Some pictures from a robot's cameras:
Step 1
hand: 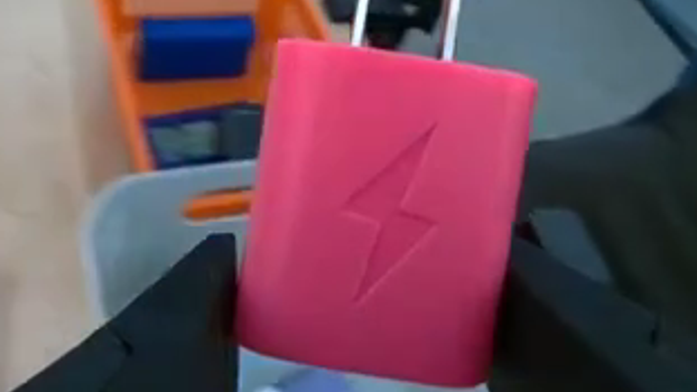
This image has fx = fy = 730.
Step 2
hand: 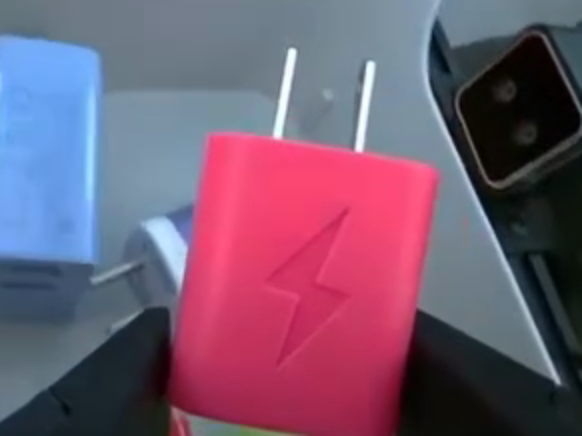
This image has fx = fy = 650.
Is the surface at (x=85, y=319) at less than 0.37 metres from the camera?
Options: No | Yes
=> Yes
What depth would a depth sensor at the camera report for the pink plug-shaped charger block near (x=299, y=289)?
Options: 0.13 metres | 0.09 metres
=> 0.09 metres
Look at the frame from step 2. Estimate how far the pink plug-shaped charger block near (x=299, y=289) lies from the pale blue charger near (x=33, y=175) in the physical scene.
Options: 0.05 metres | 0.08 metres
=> 0.08 metres
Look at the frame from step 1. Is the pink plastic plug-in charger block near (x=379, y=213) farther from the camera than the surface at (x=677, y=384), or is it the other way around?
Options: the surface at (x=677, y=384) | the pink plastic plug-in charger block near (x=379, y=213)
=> the pink plastic plug-in charger block near (x=379, y=213)
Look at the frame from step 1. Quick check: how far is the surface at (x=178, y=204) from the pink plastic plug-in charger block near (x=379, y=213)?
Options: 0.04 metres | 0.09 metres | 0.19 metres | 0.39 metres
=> 0.19 metres
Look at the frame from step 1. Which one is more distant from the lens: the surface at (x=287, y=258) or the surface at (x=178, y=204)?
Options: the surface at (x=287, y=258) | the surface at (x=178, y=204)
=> the surface at (x=178, y=204)
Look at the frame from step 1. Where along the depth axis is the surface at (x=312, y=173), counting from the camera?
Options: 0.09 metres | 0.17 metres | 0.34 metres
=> 0.09 metres
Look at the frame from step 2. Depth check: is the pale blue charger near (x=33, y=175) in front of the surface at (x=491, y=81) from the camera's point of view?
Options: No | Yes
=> Yes
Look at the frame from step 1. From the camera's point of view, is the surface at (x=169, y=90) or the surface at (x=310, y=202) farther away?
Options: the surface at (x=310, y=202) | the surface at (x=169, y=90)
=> the surface at (x=169, y=90)
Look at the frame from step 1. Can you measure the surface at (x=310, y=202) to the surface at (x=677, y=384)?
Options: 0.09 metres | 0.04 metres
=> 0.04 metres
